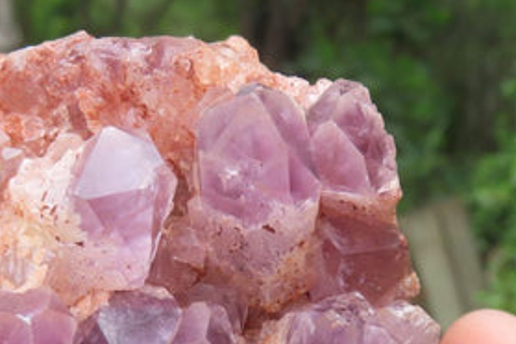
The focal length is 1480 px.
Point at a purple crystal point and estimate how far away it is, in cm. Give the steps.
Location: (122, 198)
Opposite edges: (111, 128), (137, 285)
Apparent span = sqrt((137 - 111)^2 + (285 - 128)^2) = 159 px
Physical span ≈ 2.2 cm
Distance = focal length * physical span / apparent span = 1480 * 2.2 / 159 = 20.5 cm
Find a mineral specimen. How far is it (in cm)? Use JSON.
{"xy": [167, 317], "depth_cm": 20.3}
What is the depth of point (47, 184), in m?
0.212
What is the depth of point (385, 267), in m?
0.224
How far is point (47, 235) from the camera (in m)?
0.211
